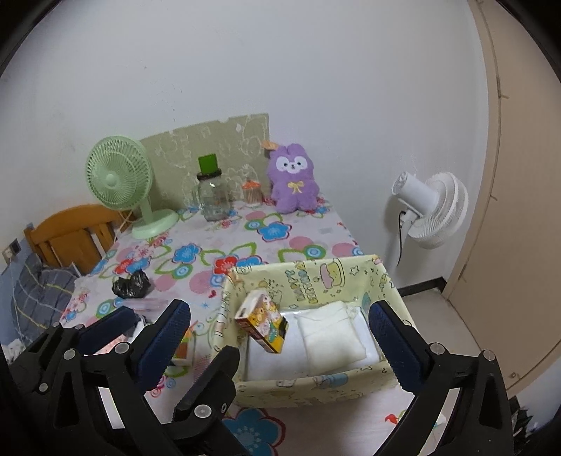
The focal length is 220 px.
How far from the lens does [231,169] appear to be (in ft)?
2.221

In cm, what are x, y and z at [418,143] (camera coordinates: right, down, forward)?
(54.7, -38.1, 65.7)

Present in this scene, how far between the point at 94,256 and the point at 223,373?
1093 millimetres

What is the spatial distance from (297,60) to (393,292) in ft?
2.239

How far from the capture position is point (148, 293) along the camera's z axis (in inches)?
14.68

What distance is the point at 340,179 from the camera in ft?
2.383

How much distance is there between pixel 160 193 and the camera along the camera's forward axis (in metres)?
0.686

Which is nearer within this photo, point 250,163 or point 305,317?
point 305,317

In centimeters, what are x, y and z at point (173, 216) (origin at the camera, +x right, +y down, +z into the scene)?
(-34.1, -7.7, 63.8)

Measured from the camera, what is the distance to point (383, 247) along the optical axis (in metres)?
0.910

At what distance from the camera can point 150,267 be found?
1.467 ft

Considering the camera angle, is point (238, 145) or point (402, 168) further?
point (402, 168)

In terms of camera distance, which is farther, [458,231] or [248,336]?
[458,231]

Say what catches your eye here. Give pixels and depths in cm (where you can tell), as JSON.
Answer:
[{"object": "small green fan", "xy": [121, 182], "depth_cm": 42.9}, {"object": "flowered cloth", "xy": [280, 238], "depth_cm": 50.5}, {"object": "white standing fan", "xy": [434, 210], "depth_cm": 57.1}, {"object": "purple plush rabbit", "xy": [294, 182], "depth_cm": 58.5}, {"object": "wooden chair", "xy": [70, 231]}]

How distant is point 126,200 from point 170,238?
17.2 cm

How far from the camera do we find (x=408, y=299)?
1.156m

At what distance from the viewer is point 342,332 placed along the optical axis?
0.237 meters

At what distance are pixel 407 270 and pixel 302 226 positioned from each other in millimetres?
869
